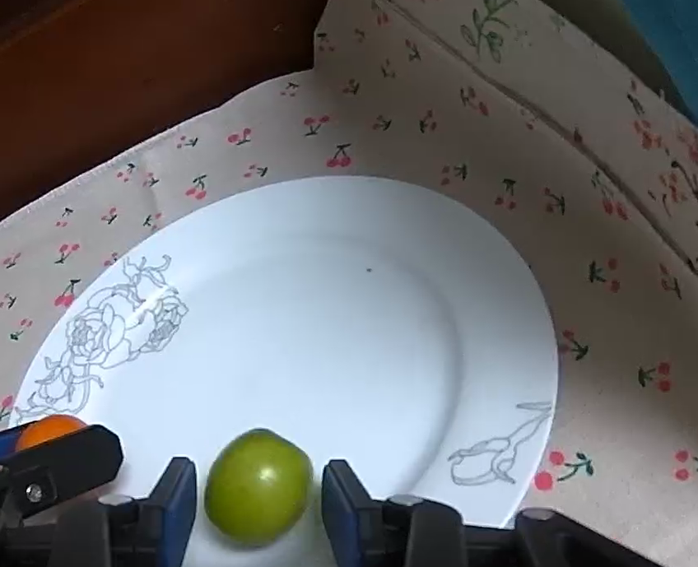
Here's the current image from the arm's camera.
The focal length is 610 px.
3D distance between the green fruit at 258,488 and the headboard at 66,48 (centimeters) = 29.0
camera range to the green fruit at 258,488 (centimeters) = 14.2
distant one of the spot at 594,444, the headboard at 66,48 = headboard at 66,48
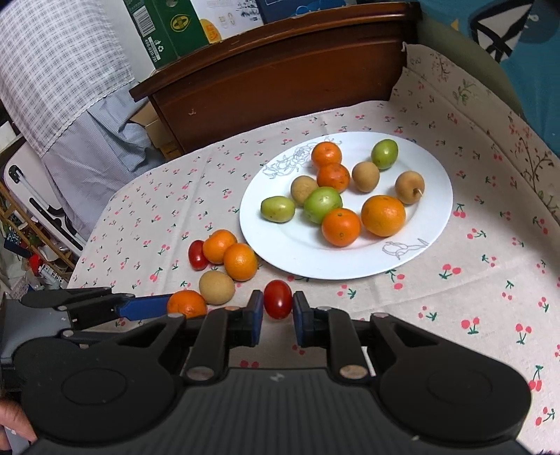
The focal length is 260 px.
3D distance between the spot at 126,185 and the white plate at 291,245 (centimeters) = 40.9
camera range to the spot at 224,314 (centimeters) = 9.1
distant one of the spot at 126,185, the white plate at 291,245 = spot at 126,185
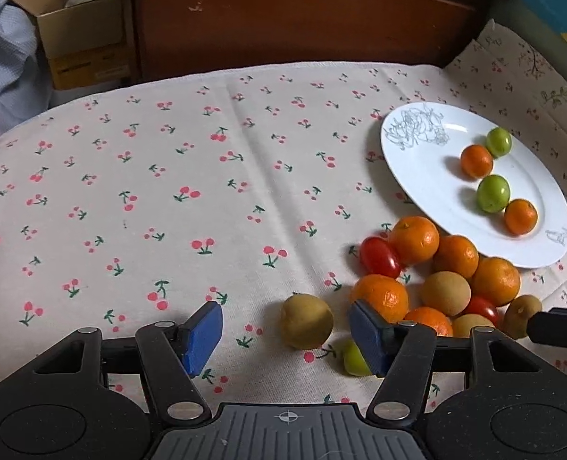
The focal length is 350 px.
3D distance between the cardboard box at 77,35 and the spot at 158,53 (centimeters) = 17.4
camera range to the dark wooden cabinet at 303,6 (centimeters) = 32.4
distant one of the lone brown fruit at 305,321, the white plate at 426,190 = white plate
